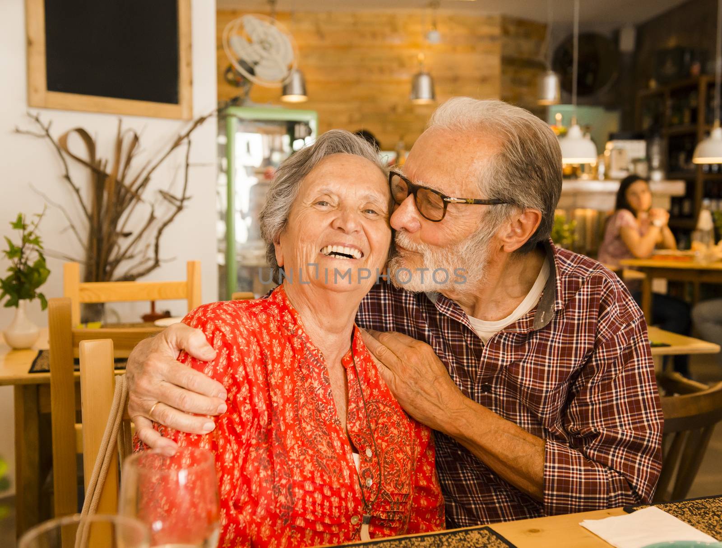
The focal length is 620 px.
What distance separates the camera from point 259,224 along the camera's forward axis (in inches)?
60.9

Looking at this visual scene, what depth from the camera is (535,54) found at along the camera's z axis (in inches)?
334

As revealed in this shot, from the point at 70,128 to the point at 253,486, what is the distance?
9.26ft

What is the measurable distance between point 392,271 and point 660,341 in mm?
1829

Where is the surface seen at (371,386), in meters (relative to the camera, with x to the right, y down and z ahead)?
(0.02, 0.26, 1.43)

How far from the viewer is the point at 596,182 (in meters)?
7.30

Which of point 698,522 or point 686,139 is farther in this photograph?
point 686,139

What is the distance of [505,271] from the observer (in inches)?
65.6

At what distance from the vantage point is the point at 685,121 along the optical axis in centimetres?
817

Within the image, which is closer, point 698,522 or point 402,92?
point 698,522

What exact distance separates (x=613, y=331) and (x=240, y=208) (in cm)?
393

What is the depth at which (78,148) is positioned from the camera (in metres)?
3.37

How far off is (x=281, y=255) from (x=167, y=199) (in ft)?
7.60

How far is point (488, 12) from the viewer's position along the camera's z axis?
25.7 feet

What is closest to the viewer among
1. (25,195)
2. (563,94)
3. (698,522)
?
(698,522)

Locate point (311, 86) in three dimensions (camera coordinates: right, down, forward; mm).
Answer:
(-602, -2280, 7559)

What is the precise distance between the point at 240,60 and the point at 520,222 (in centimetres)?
364

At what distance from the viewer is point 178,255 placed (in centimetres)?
371

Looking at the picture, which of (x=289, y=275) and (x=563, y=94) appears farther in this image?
(x=563, y=94)

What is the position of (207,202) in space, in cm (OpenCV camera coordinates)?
(-93, -43, 376)

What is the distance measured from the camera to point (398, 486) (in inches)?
53.9

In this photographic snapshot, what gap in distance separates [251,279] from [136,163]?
1702 mm

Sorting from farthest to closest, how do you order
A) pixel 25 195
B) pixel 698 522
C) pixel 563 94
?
pixel 563 94 → pixel 25 195 → pixel 698 522
